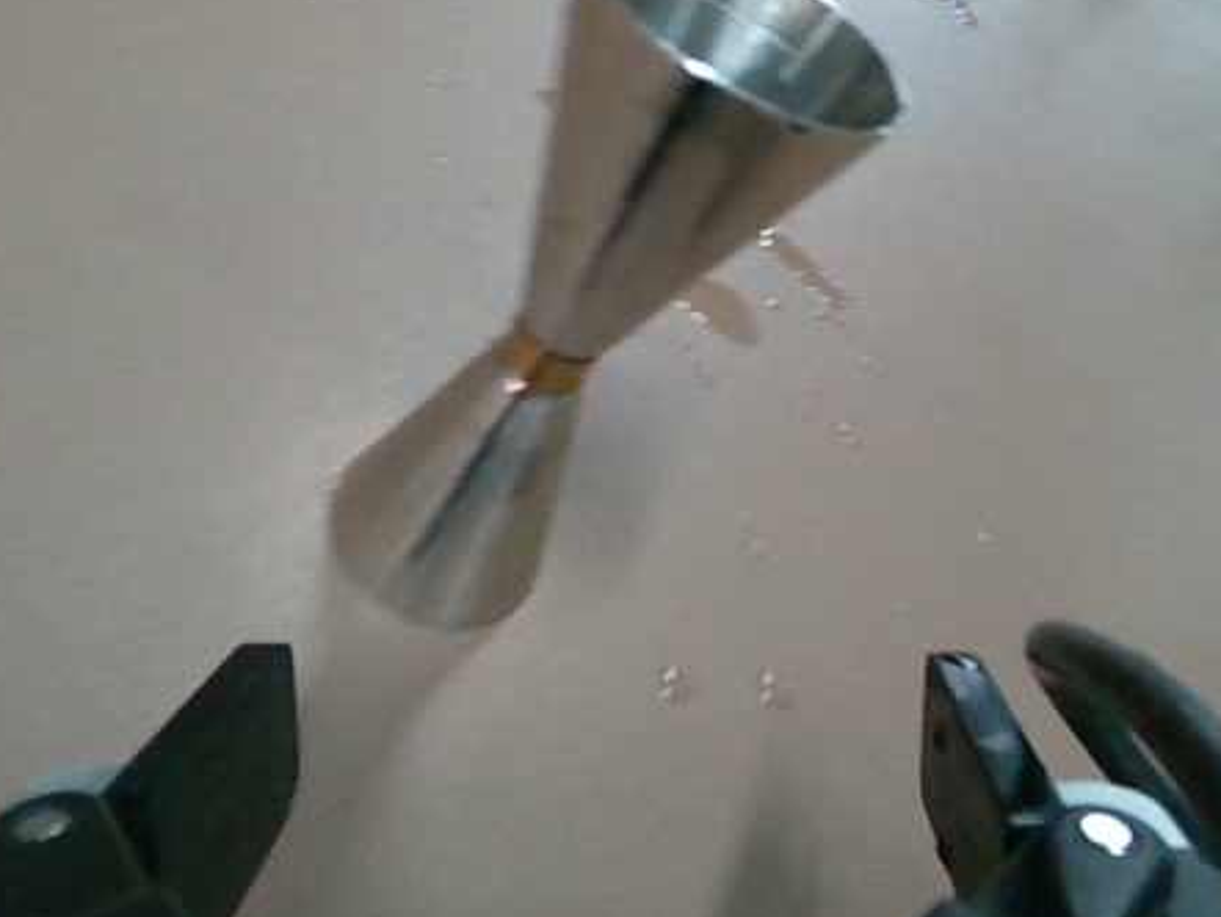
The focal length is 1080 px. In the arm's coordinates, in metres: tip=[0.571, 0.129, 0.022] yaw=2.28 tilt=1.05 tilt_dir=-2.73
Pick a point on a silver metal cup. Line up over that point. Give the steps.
Silver metal cup: at (661, 205)
Where the gripper would land: (542, 784)
Error right in the picture: about -0.028 m (measured parallel to the ground, though from here the point appears right of the landing spot)
Error up in the picture: about 0.021 m
Picture right, in the arm's axes = (cos(yaw), sin(yaw)) = (cos(2.28), sin(2.28)) = (-0.651, 0.759)
Picture up, in the arm's axes = (-sin(yaw), cos(yaw)) = (-0.759, -0.651)
Move = error right * picture right + error up * picture up = -0.028 * (-0.651, 0.759) + 0.021 * (-0.759, -0.651) = (0.002, -0.035) m
New position = tip + move = (0.571, 0.129) + (0.002, -0.035) = (0.573, 0.094) m
Length of the move = sqrt(0.002^2 + (-0.035)^2) = 0.035 m
Lined up already (within 0.02 m)? 0.035 >= 0.02, so no
